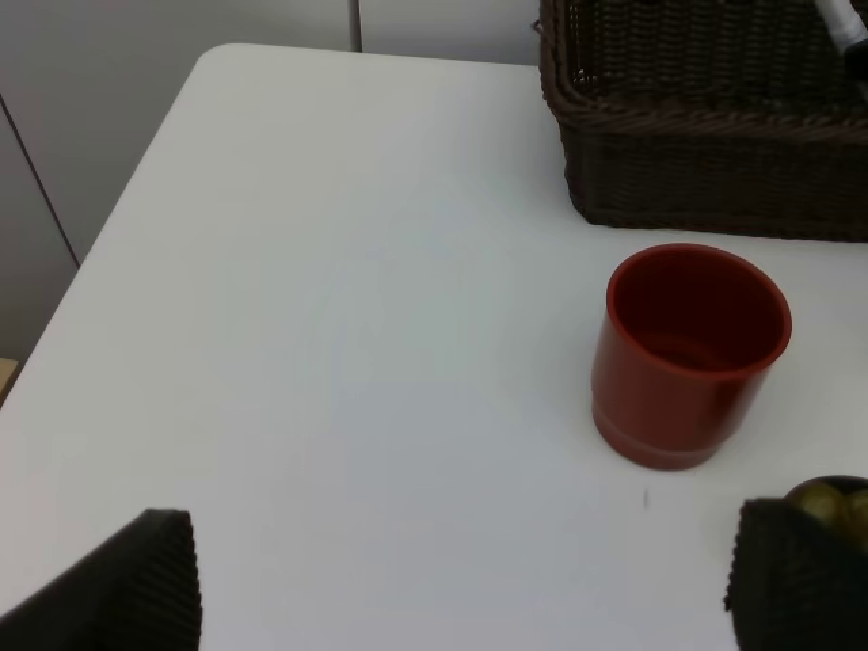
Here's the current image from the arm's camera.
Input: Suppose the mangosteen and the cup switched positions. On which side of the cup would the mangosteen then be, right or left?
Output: Left.
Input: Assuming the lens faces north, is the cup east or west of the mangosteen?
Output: West.
